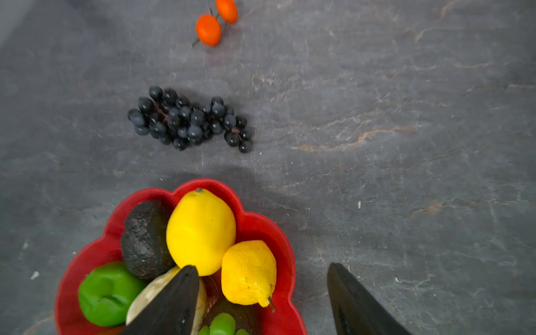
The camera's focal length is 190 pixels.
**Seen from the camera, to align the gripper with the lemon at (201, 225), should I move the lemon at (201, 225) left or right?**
Right

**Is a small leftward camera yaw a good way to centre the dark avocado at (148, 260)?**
Yes

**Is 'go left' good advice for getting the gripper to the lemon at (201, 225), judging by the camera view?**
Yes

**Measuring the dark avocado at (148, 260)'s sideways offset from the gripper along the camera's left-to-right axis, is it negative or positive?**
Negative

